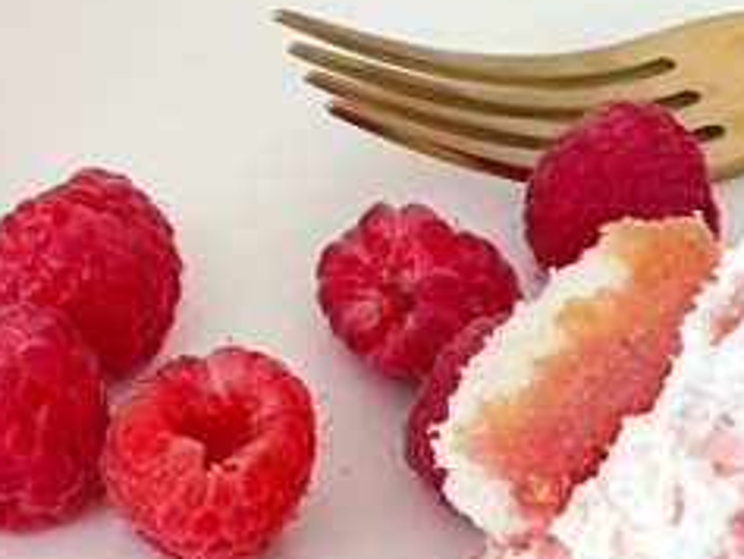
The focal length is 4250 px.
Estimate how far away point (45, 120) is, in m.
0.481
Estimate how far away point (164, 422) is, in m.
0.438
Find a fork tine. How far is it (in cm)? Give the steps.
Pixel: (494, 64)
Edge pixels: (274, 20), (670, 73)
Size in the image = sqrt((670 - 274)^2 + (73 - 20)^2) = 400 px
Real size: about 4.6 cm
Depth = focal length * real size / size in the image = 4250 * 4.6 / 400 = 48.9 cm
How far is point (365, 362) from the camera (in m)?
0.461
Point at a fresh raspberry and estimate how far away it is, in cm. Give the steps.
Pixel: (211, 456)
Edge pixels: (155, 548), (271, 356)
Size in the image = sqrt((271 - 155)^2 + (548 - 356)^2) = 224 px
Real size: about 2.3 cm
Depth = focal length * real size / size in the image = 4250 * 2.3 / 224 = 43.6 cm
